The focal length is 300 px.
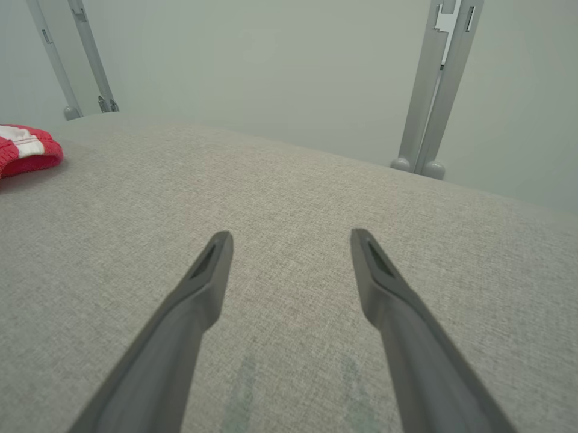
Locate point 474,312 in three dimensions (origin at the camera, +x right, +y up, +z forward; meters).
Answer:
(0.105, -0.055, 0.169)

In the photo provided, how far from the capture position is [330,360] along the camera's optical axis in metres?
0.147

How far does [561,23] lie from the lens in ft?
1.339

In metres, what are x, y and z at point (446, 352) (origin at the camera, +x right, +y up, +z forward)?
(0.034, -0.029, 0.063)

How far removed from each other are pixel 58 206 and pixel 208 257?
0.795 ft

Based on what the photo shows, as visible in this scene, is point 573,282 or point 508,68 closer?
point 573,282

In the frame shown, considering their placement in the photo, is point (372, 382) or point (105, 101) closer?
point (372, 382)

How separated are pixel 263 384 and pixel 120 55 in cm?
105.8

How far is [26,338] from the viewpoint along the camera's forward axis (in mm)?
158

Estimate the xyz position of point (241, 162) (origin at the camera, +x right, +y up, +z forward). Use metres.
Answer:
(-0.052, 0.060, 0.323)

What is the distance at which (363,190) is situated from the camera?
27.9 centimetres

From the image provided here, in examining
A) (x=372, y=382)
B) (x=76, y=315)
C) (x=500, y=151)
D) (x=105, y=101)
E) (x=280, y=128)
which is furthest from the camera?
(x=105, y=101)

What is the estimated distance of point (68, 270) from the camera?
0.195m

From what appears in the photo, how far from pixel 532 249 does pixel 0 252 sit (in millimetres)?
397

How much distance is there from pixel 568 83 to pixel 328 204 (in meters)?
0.471

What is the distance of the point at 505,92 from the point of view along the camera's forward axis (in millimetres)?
487

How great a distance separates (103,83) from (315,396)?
1.186 metres

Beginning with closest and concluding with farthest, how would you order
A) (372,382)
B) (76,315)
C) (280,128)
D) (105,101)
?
1. (372,382)
2. (76,315)
3. (280,128)
4. (105,101)

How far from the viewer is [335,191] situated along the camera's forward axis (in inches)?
10.79

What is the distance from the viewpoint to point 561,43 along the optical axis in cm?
42.0

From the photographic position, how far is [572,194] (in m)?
0.512

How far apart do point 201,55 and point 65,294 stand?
71.8 centimetres

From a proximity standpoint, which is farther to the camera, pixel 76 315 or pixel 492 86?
pixel 492 86
